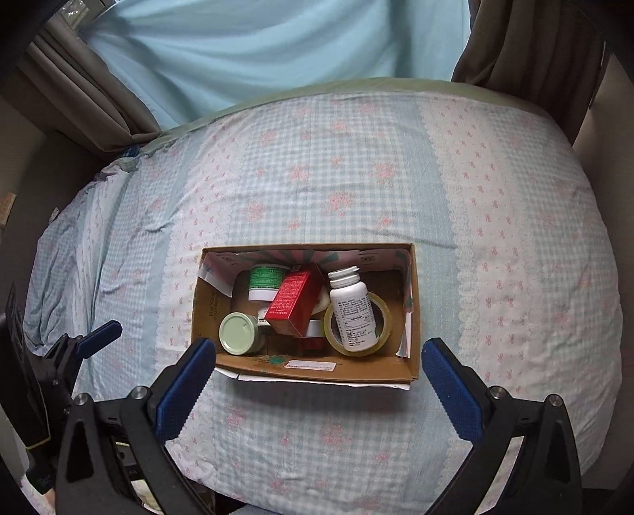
How far away from the viewer does the red carton sit in cm? Round it.
around 30cm
Guess the length of the red carton. (Unit: cm) Round it.
around 11cm
Give me the width of the red carton, please. (Unit: cm) Round it.
around 6cm
